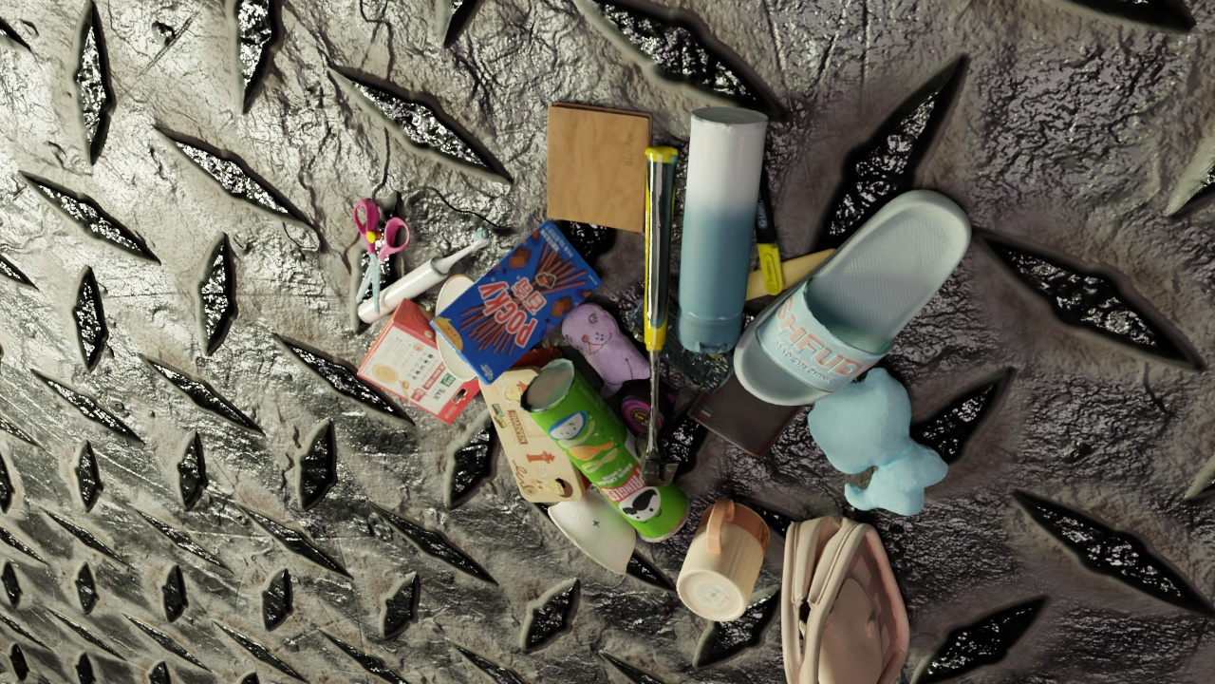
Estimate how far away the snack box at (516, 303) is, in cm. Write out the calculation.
Edges: (458, 353), (577, 250)
Actual size parallel to the image plane ≈ 15.6 cm
Size in pixels = √((577 − 458)² + (353 − 250)²) = 157 px
Focal length ≈ 870 px
Distance from the camera = focal length × actual size ÷ size in pixels = 870 × 15.6 ÷ 157 = 86.4 cm
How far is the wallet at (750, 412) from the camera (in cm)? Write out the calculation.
Edges: (702, 393), (778, 437)
Actual size parallel to the image plane ≈ 9.0 cm
Size in pixels = √((778 − 702)² + (437 − 393)²) = 88 px
Distance from the camera = focal length × actual size ÷ size in pixels = 870 × 9.0 ÷ 88 = 89.0 cm
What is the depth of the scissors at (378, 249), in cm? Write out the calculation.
Edges: (373, 200), (377, 314)
Actual size parallel to the image plane ≈ 12.7 cm
Size in pixels = √((377 − 373)² + (314 − 200)²) = 114 px
Distance from the camera = focal length × actual size ÷ size in pixels = 870 × 12.7 ÷ 114 = 96.9 cm
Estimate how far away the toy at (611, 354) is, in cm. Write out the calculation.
Edges: (580, 304), (633, 380)
Actual size parallel to the image plane ≈ 9.7 cm
Size in pixels = √((633 − 580)² + (380 − 304)²) = 93 px
Distance from the camera = focal length × actual size ÷ size in pixels = 870 × 9.7 ÷ 93 = 90.7 cm
